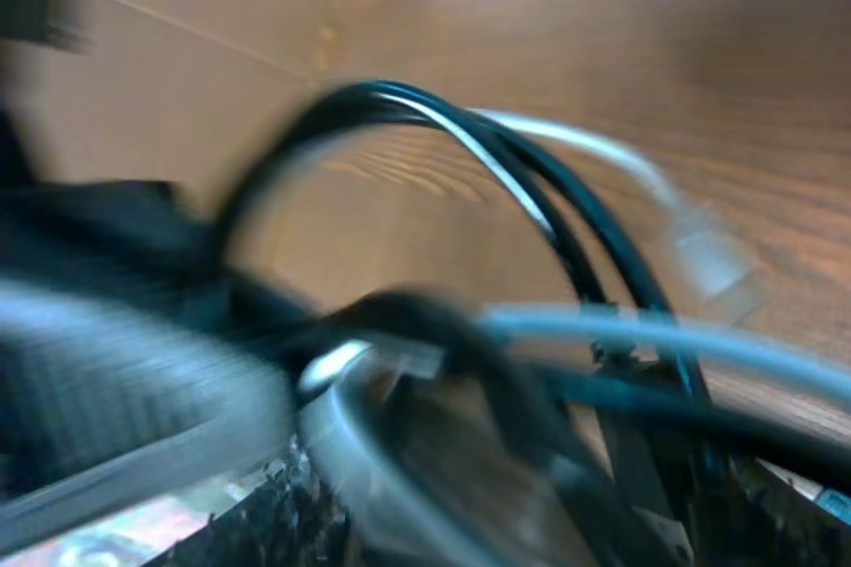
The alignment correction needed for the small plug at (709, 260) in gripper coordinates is 11.5 centimetres to the right and 3.6 centimetres down.
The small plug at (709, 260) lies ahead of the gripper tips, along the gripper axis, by 19.2 centimetres.
